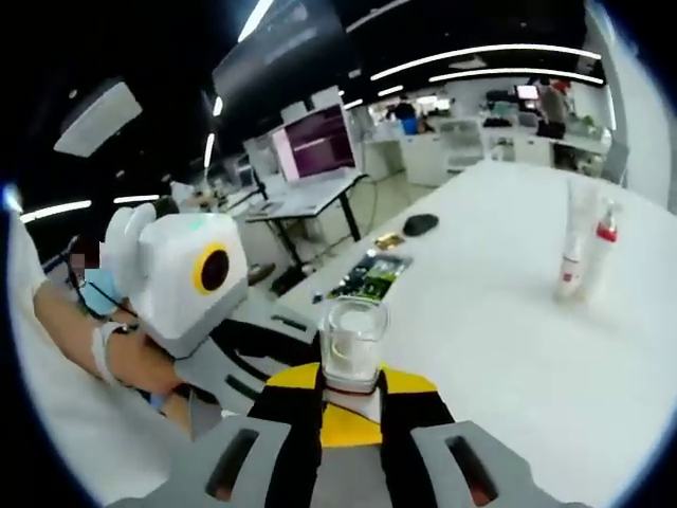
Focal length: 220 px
Operator: How far back from the lens is the spot at pixel (398,320)?
[1] 1.127 m
[2] 0.339 m
[3] 0.618 m
Robot: 2
Operator: What distance separates the spot at pixel (461,295) from the camera?
[1] 0.334 m
[2] 0.719 m
Robot: 1
Operator: How far is the spot at pixel (474,109) beyond the spot at pixel (519,173) as seen from the camera?
[1] 27.880 m
[2] 13.158 m
[3] 6.210 m
[4] 2.931 m
Robot: 4
Operator: How much depth separates the spot at pixel (287,338) from the spot at pixel (195,110)?
[1] 0.728 m
[2] 1.285 m
[3] 2.268 m
Robot: 3
Operator: Camera distance of the spot at pixel (370,120)?
[1] 8.422 m
[2] 4.398 m
[3] 16.128 m
Robot: 2
